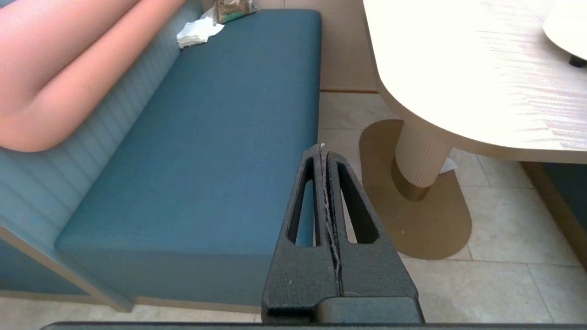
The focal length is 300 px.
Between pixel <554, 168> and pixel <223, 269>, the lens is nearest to pixel <223, 269>.
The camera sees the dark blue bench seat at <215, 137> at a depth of 757 millimeters.
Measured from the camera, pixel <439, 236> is 1062 millimeters away.
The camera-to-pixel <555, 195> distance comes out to 1151 millimeters.
